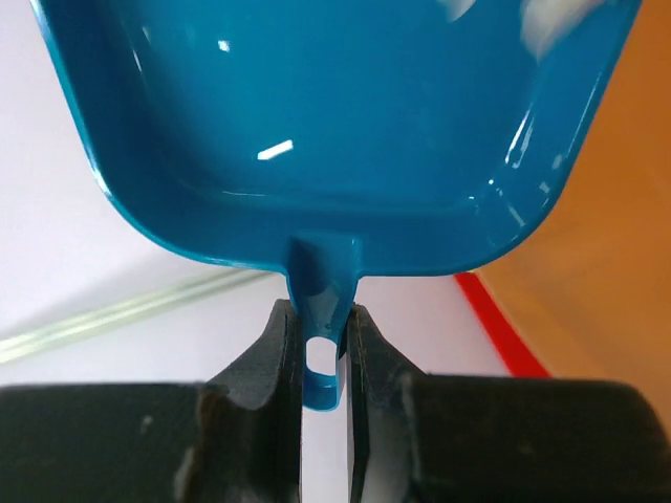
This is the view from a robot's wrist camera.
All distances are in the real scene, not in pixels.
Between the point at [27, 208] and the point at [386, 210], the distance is 0.508 metres.
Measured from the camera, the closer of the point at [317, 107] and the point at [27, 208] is the point at [317, 107].
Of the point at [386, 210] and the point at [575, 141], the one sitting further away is the point at [386, 210].
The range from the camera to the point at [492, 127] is 0.113 metres.
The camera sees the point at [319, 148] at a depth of 0.119 metres.
